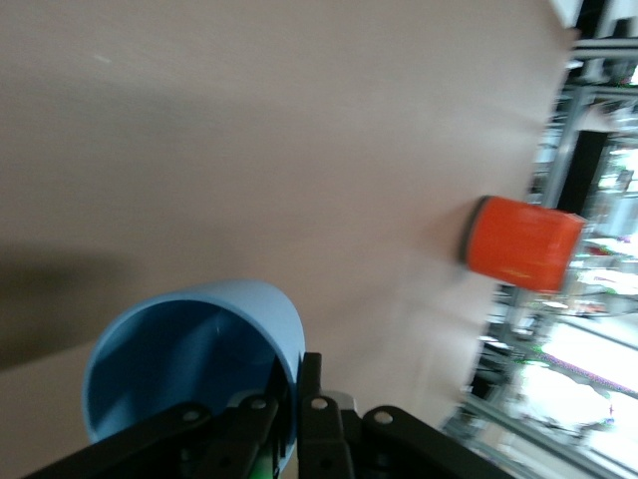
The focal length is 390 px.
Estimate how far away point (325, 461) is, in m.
0.087
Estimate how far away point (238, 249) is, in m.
0.340
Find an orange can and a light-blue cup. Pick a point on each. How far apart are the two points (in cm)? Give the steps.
Orange can: pixel (519, 243), depth ~ 74.4 cm
Light-blue cup: pixel (204, 343), depth ~ 21.6 cm
Gap in the image plane ~ 45.2 cm
Depth gap = 74.4 - 21.6 = 52.8 cm
Distance = sqrt(gap in the image plane**2 + depth gap**2) = sqrt(45.2**2 + 52.8**2) = 69.5 cm
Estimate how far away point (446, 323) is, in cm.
91.6
